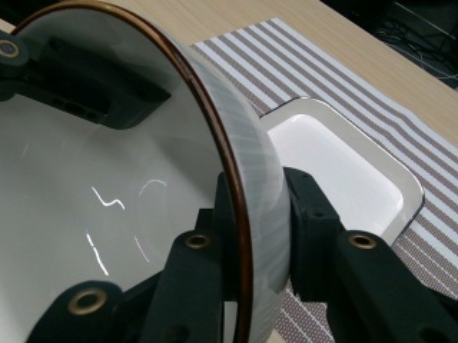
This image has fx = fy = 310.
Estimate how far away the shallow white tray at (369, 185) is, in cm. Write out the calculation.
Real size ≈ 15.2 cm
Edges: (283, 105), (405, 227)
Size in the image = √((405 - 283)² + (227 - 105)²) = 173 px
Depth = focal length × real size / size in the image = 310 × 15.2 / 173 = 27.2 cm
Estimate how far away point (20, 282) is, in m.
0.127
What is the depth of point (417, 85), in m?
0.419
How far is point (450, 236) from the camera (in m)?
0.274
